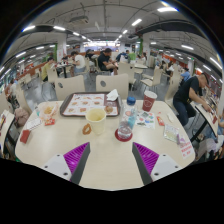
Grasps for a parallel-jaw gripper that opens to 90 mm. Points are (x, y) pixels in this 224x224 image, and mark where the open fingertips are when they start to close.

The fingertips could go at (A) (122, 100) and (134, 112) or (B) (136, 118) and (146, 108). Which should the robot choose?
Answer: A

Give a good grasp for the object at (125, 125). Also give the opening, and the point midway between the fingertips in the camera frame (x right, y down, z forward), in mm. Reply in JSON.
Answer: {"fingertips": [[118, 104], [140, 109]], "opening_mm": 80, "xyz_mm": [61, -15, 307]}

